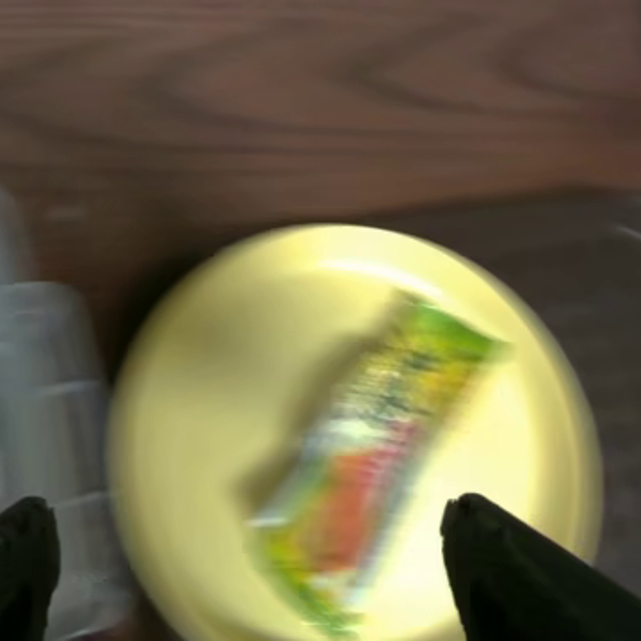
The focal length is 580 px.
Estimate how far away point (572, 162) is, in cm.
31.0
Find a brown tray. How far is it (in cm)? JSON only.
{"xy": [608, 260], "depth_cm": 28.9}
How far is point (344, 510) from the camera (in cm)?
23.3
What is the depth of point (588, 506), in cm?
24.9
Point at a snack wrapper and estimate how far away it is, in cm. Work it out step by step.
Pixel: (326, 517)
Edges: (292, 598), (437, 311)
Apparent span = sqrt((437 - 292)**2 + (598 - 311)**2) = 322 px
Real span ~ 13.3 cm
Depth = focal length * real span / apparent span = 580 * 13.3 / 322 = 24.0 cm
